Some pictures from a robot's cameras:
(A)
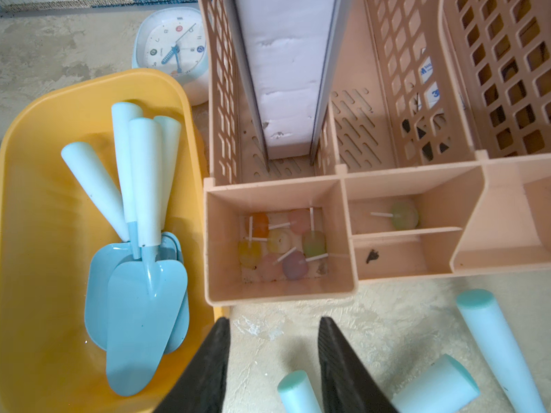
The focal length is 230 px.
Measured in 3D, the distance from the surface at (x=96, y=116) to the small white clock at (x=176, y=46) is 10.5 cm.
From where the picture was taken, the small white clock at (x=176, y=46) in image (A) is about 24.4 cm away.
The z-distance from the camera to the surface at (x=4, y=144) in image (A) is 19.2 cm.
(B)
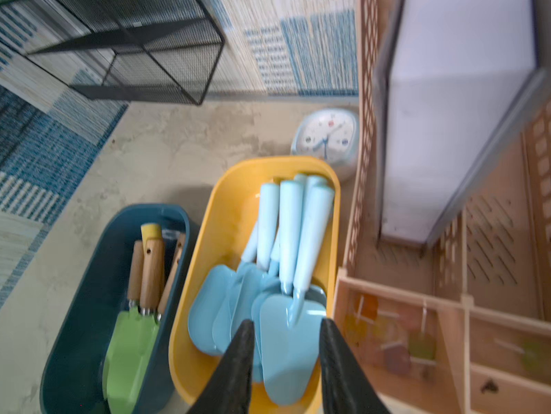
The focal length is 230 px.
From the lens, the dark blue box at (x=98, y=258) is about 34.6 cm away.
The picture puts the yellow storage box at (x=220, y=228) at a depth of 31.1 cm.
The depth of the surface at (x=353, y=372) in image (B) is 6.7 cm.
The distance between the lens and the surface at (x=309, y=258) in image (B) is 23.9 cm.
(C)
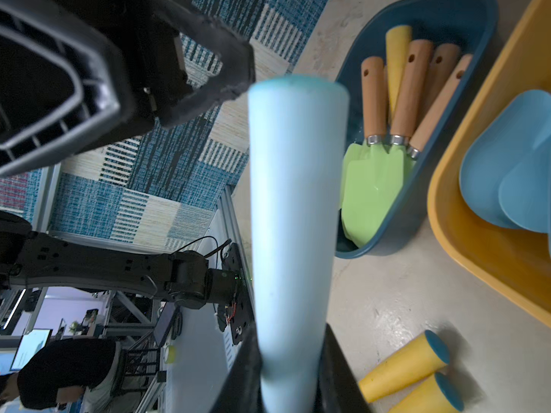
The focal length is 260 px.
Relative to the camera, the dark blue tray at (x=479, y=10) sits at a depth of 19.4 cm.
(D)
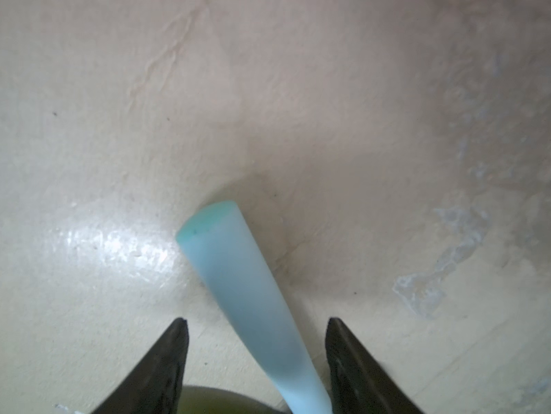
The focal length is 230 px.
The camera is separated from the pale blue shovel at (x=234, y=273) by 8.5 cm.
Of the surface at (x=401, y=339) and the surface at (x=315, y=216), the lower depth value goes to the surface at (x=315, y=216).
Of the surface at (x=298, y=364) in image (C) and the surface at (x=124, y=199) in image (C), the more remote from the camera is the surface at (x=124, y=199) in image (C).
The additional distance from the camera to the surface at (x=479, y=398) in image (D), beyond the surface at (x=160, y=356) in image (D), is 8.7 cm.
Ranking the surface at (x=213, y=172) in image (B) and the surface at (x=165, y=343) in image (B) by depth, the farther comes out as the surface at (x=213, y=172) in image (B).
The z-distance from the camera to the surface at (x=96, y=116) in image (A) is 23.2 cm.
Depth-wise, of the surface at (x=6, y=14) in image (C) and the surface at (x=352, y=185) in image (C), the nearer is the surface at (x=6, y=14) in image (C).
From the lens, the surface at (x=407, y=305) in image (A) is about 21.0 cm away.
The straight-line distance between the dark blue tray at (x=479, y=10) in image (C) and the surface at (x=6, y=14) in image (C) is 28.8 cm.
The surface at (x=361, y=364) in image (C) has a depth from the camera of 27.4 cm.
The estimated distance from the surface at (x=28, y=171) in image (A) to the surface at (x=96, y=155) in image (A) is 5.0 cm.
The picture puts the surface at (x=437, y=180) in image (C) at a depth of 17.9 cm.
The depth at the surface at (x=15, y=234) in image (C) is 36.0 cm.
